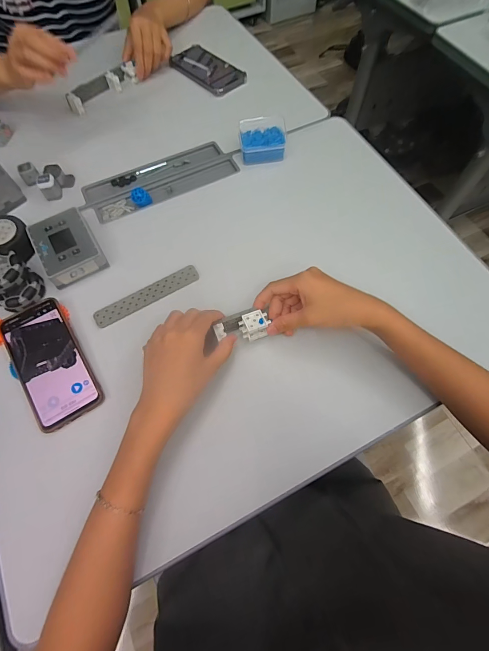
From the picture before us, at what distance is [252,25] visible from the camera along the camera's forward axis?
72.36 inches

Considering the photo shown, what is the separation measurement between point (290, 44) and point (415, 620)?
7.660ft

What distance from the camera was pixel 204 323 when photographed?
0.356 m

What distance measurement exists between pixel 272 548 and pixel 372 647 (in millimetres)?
197

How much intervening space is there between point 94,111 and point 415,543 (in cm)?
83.2

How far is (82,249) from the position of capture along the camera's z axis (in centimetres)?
43.8

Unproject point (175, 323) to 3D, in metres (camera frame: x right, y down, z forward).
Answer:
(-0.076, -0.003, 0.355)

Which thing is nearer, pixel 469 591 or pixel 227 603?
pixel 469 591

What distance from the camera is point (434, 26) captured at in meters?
0.710

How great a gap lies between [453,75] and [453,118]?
122 millimetres

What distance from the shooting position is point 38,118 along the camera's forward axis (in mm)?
597

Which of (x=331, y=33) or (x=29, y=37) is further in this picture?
(x=331, y=33)

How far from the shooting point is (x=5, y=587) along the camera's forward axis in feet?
1.028

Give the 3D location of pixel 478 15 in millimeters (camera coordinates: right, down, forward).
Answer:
(510, -678, 699)

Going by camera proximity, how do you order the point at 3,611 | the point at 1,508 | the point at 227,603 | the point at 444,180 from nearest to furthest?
the point at 3,611, the point at 1,508, the point at 227,603, the point at 444,180

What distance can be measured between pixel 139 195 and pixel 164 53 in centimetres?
35.6

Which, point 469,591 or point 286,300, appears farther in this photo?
point 286,300

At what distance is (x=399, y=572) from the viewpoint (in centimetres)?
29.7

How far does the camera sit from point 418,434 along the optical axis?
900 millimetres

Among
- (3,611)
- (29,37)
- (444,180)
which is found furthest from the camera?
(444,180)

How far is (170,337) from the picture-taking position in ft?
1.091

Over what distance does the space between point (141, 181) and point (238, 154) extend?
0.560 ft

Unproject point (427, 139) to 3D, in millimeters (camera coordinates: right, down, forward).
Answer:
(690, -702, 1205)
